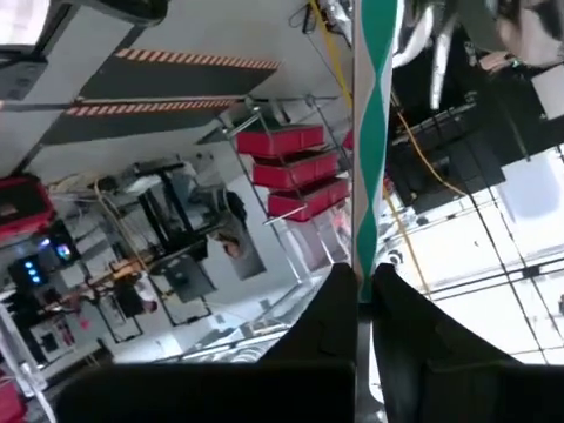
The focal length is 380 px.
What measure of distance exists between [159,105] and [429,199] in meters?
1.97

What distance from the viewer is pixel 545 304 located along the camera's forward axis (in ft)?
10.68

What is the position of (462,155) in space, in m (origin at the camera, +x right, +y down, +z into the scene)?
(1.184, -0.367, 2.386)

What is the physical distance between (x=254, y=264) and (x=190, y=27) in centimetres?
260.0

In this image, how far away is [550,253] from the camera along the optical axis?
10.181 ft

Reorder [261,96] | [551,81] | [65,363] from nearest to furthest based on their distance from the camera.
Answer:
[551,81], [261,96], [65,363]

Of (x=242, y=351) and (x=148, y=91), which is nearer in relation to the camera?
(x=148, y=91)

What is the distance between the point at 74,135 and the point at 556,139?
3.54 m

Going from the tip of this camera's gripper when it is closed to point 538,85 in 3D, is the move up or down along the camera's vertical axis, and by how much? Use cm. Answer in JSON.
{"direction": "up", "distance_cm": 67.4}

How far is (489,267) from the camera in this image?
11.164ft

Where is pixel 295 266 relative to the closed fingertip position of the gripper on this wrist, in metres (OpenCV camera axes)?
(0.118, 0.515, 3.614)

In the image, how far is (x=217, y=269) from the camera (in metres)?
4.12

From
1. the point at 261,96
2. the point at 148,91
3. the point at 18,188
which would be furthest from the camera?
the point at 261,96

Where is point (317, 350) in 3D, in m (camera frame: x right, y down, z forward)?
(0.006, 0.022, 0.060)

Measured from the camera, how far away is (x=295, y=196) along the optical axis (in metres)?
3.42

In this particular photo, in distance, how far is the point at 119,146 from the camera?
3083 millimetres

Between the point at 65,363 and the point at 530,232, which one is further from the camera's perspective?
the point at 65,363

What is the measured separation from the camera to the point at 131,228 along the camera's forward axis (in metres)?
3.76

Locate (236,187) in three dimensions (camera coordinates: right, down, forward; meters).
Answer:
(-0.460, -0.249, 4.014)

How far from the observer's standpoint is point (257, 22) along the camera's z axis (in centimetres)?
211.3

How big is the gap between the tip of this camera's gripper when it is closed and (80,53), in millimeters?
2061

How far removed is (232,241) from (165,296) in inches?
33.47

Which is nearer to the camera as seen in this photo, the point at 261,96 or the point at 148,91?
the point at 148,91

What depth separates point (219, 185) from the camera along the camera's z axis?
13.426 feet

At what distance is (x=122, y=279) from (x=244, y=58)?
2490 mm

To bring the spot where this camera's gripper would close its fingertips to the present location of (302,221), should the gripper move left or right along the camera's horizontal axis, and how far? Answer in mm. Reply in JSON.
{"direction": "right", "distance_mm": 173}

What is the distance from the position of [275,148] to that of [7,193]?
6.453ft
